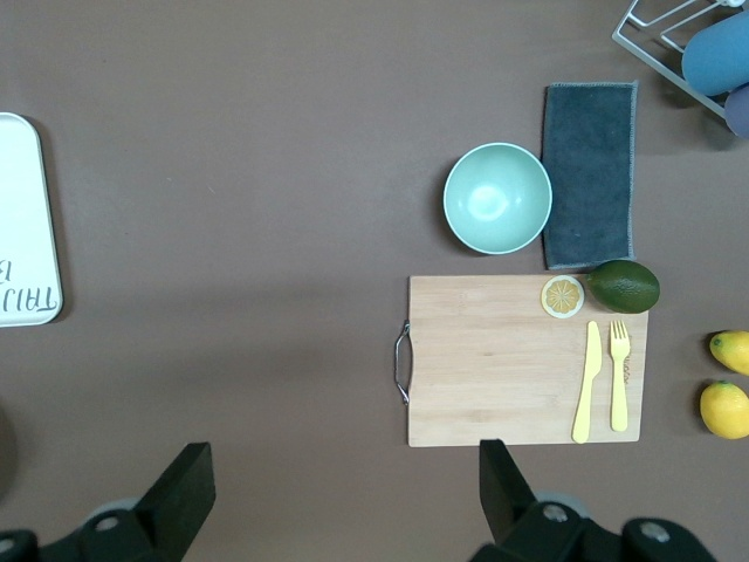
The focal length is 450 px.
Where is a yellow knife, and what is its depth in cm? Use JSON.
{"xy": [581, 430], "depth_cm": 62.9}
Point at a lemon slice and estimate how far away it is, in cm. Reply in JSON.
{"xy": [563, 295], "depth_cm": 60.5}
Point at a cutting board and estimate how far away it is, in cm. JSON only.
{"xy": [497, 363], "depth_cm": 61.5}
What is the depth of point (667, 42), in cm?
57.9
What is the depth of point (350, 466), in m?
0.631
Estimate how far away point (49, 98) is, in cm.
55.7
